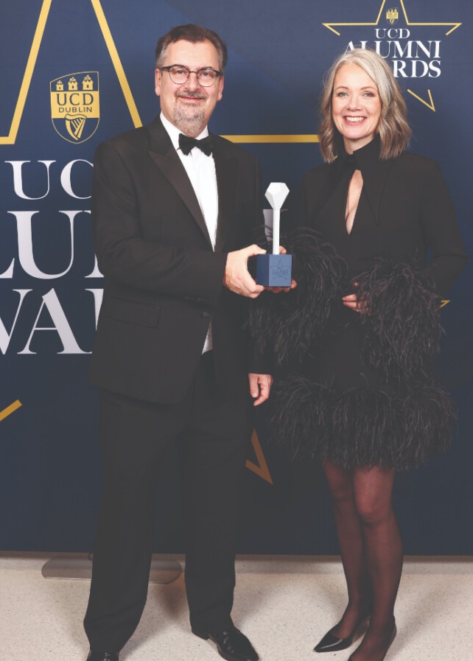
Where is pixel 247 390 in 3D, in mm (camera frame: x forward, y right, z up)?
(2325, 32, -182)

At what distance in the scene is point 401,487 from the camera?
296 centimetres

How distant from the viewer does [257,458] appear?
117 inches

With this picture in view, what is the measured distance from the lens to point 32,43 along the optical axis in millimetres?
2786

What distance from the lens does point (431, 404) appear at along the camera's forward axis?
2.07m

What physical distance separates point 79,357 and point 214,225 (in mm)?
1008

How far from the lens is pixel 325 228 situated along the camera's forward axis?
216 centimetres

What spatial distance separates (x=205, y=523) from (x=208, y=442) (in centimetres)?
26

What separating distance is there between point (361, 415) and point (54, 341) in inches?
53.5

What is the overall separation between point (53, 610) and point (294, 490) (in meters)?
0.98

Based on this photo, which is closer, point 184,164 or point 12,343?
point 184,164

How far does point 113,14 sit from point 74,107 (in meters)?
0.35

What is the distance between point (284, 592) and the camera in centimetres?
278

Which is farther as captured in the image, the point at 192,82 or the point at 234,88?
the point at 234,88

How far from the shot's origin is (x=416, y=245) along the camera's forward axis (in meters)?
2.14

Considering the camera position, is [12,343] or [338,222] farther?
[12,343]

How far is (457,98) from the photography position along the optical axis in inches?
110

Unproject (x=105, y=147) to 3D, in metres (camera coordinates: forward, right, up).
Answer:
(2.11, -0.35, 0.49)

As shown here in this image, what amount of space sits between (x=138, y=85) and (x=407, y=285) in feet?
4.50

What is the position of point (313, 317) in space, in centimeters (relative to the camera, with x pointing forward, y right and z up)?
(206, 20, 4)

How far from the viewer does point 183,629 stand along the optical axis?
8.27 feet
